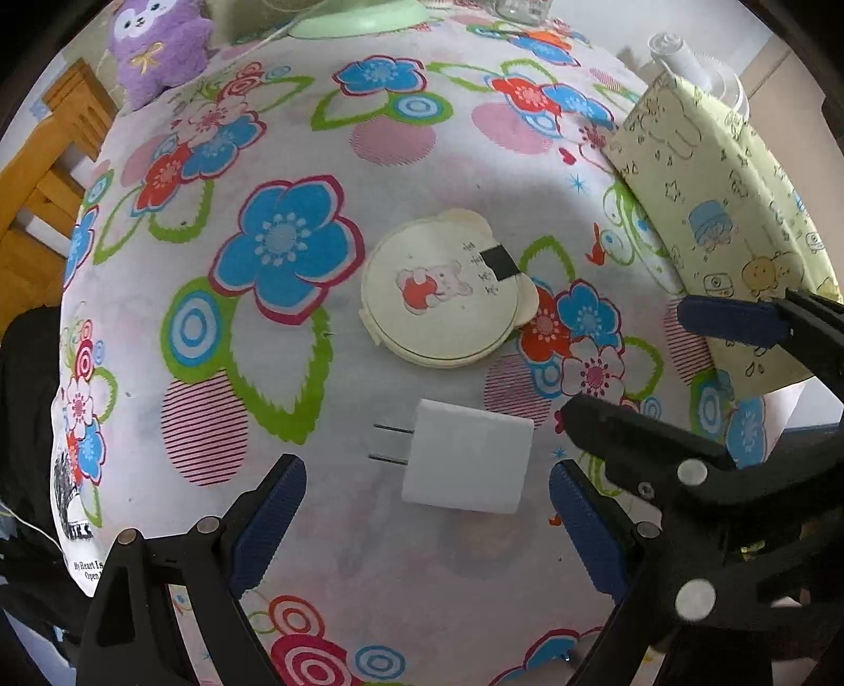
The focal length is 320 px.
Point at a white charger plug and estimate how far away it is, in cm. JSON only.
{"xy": [470, 457], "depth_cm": 11.4}
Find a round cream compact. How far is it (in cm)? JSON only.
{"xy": [443, 295], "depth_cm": 14.1}
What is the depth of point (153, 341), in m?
0.134
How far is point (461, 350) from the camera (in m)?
0.138
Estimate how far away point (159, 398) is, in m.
0.130
